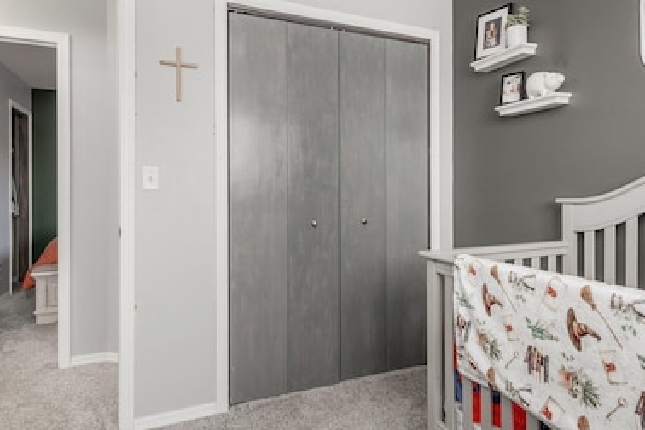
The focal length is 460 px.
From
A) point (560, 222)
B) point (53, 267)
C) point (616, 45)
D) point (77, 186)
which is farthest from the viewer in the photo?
point (53, 267)

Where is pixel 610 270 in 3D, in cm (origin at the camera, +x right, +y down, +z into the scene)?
(111, 21, 170)

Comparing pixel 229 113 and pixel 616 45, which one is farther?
pixel 229 113

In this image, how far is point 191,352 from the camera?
89.8 inches

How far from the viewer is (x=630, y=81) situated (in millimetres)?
1648

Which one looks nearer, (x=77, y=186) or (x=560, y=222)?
(x=560, y=222)

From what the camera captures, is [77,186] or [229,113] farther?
[77,186]

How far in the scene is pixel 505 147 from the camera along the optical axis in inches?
91.1

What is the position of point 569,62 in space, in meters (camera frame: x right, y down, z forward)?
(1.09, -0.68, 1.91)

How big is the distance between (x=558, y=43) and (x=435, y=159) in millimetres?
943

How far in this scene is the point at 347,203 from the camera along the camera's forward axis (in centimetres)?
252

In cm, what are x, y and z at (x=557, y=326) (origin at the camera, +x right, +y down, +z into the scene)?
(57, 27, 109)

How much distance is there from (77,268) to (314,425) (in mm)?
1792

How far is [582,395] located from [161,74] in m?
2.02

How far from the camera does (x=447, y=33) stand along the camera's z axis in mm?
2678

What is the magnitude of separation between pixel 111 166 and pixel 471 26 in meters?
2.35

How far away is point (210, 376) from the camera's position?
2.31 meters

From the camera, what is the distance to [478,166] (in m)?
2.53

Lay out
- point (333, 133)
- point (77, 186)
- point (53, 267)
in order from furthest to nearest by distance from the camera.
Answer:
1. point (53, 267)
2. point (77, 186)
3. point (333, 133)

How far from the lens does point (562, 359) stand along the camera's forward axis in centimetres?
109

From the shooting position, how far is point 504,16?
2204 millimetres

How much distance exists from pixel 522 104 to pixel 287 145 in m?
1.17

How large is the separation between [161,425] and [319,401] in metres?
0.71
